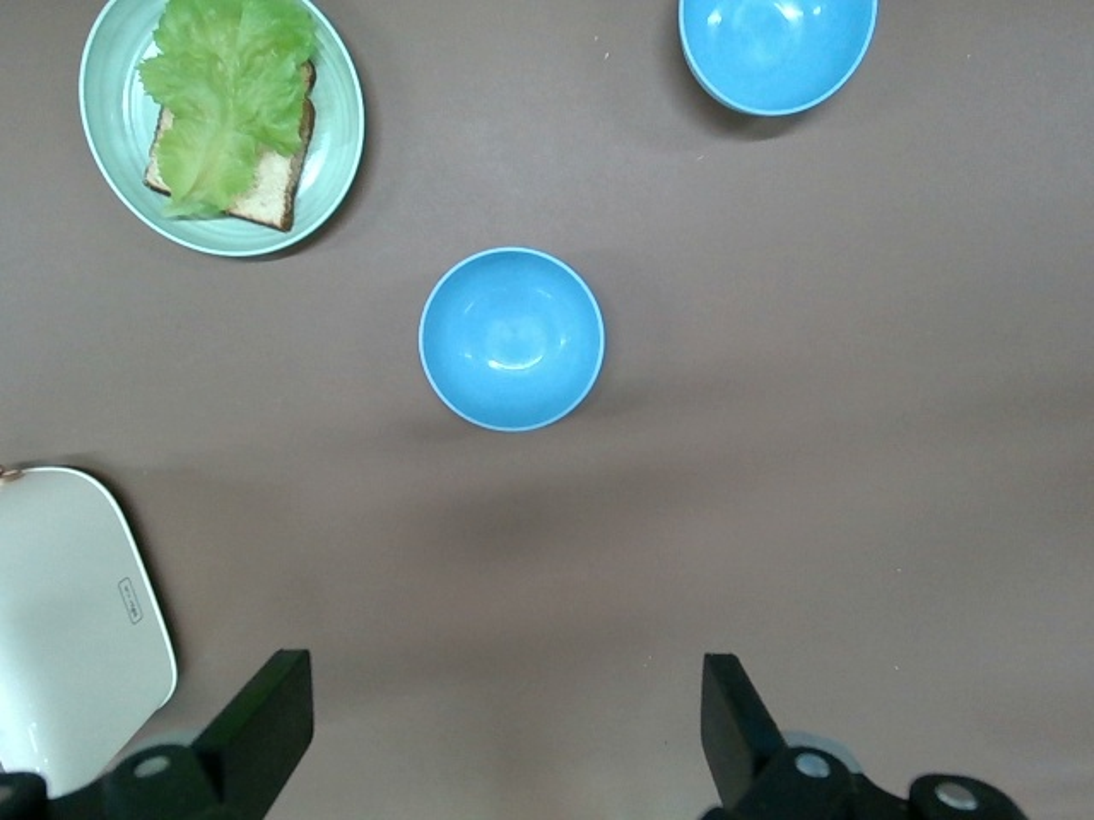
Query: How wide is the blue bowl at 510,333, so I know how far to open the claw? In centimeters, please. Tell me briefly.
Result: 13.5cm, roughly.
